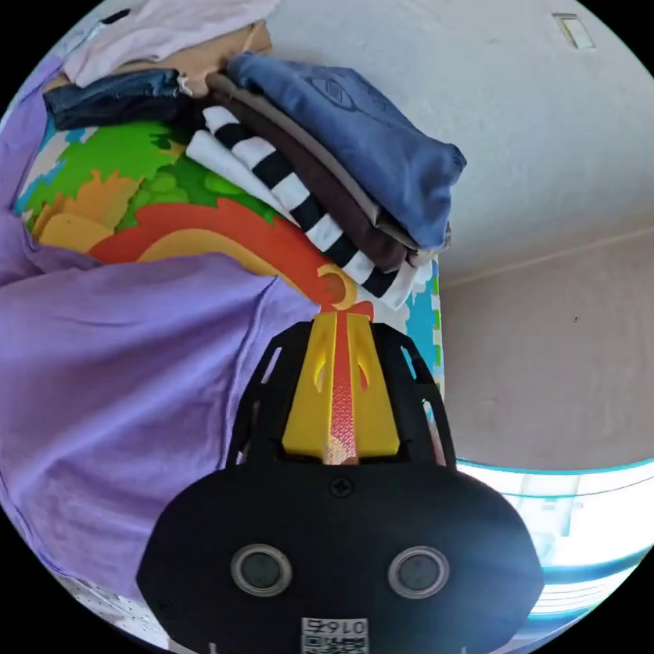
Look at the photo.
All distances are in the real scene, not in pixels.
<question>What distance is there between the point at (194, 213) and the point at (353, 213)? Roughly is fine.</question>
<answer>22 cm.</answer>
<question>Depth reading at the point at (352, 216)? Roughly is fine.</question>
<answer>28 cm.</answer>
<question>Check which of the point at (526, 375) and the point at (353, 213) is farther from the camera.</question>
<answer>The point at (526, 375).</answer>
<question>Tell me the distance between the camera and the point at (396, 156). Roughly is fine.</question>
<answer>26 cm.</answer>
<question>In terms of distance from the camera, by what margin does the point at (242, 202) exceed the point at (194, 213)? Roughly is fine.</question>
<answer>4 cm.</answer>
